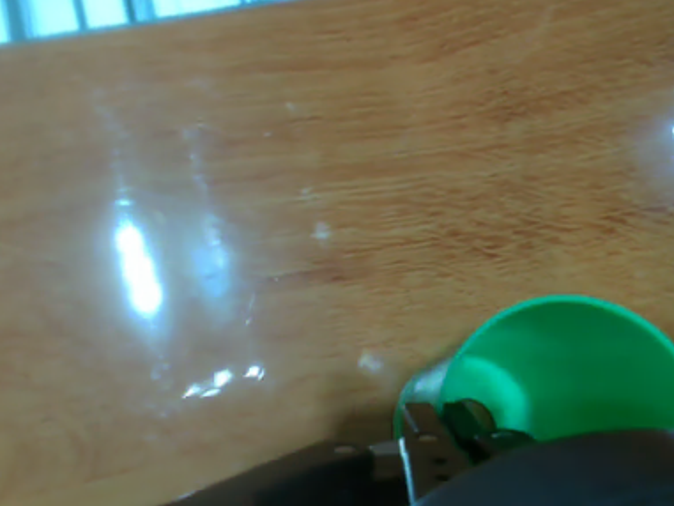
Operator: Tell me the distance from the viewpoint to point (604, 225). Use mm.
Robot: 319 mm
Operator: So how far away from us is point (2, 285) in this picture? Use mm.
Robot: 293 mm
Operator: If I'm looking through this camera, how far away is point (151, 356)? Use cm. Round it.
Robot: 30 cm
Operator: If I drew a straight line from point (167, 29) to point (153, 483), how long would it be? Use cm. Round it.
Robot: 17 cm
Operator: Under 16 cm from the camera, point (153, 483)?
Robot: no
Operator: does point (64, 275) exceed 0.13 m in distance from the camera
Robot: yes
